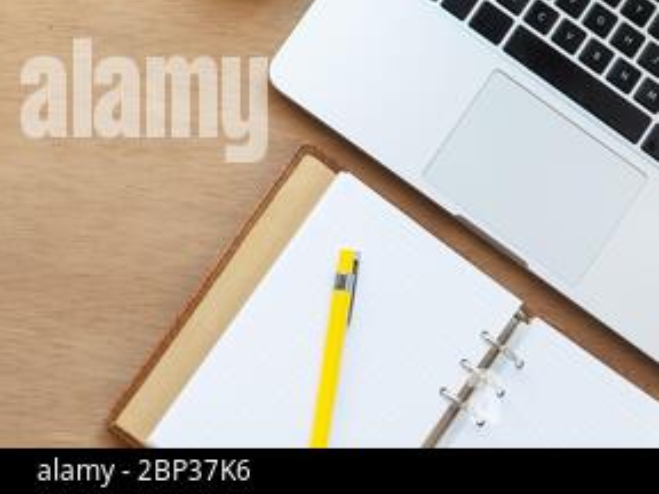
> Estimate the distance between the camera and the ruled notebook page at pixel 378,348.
1.27 m
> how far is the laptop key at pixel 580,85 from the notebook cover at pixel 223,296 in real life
0.23 m
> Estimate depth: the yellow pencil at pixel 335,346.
1.26 m
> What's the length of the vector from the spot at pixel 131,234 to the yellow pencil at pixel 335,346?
0.13 m
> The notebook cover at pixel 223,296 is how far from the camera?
1.28 m
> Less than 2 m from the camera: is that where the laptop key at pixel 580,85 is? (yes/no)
yes
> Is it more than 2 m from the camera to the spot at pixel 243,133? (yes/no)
no
